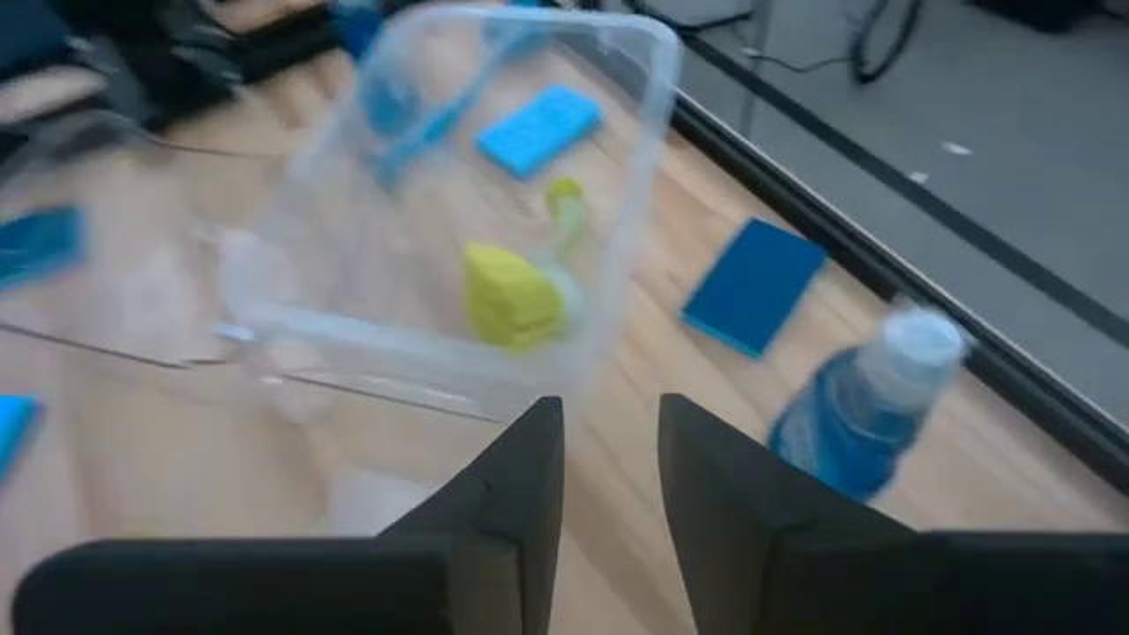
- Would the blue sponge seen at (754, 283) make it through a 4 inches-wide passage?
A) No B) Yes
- B
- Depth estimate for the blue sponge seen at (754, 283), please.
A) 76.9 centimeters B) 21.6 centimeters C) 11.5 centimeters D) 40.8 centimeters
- D
